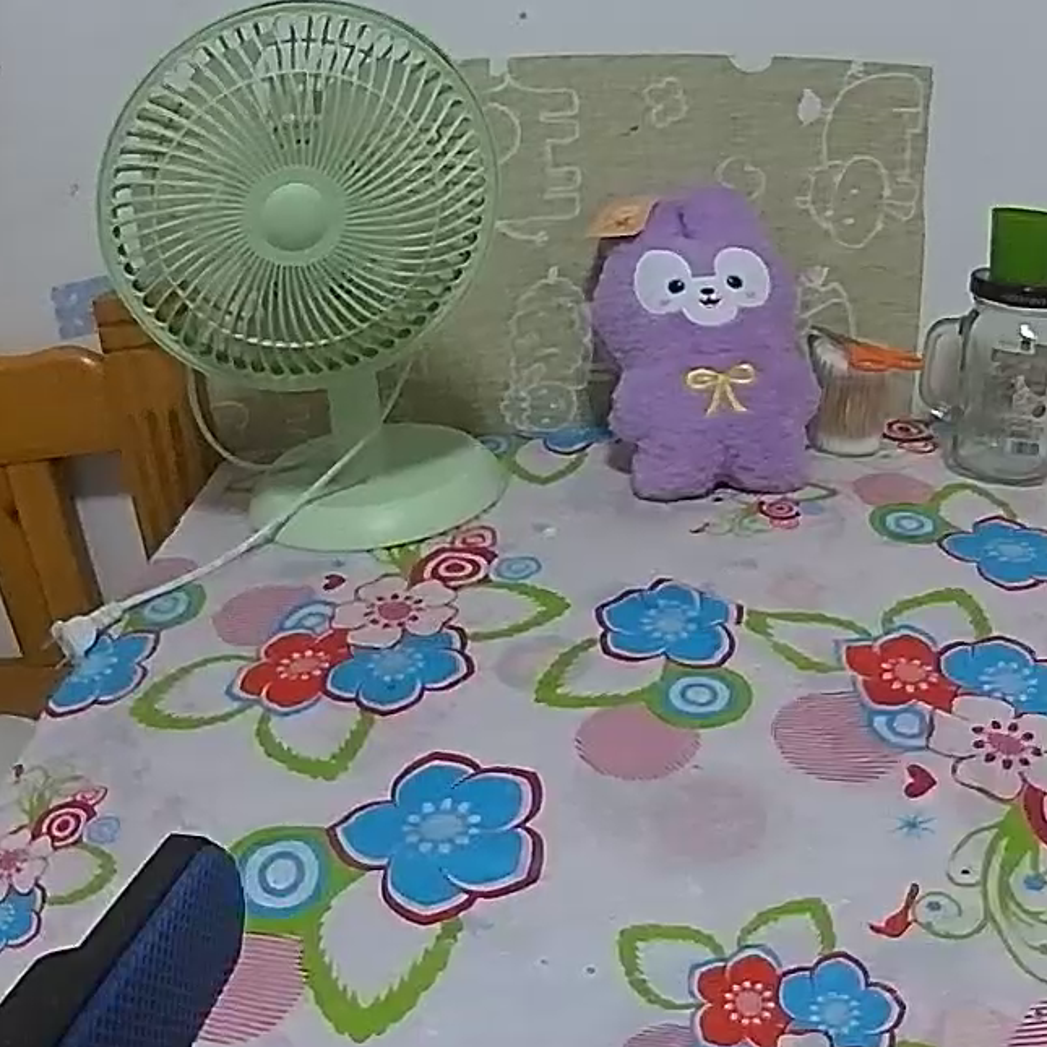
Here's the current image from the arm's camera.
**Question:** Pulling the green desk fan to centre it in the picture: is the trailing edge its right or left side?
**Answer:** left

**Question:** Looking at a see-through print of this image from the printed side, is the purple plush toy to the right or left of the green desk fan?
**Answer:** right

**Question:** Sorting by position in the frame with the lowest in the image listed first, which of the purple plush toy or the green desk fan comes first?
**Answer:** the purple plush toy

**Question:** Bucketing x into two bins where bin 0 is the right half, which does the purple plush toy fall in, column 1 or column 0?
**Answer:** column 0

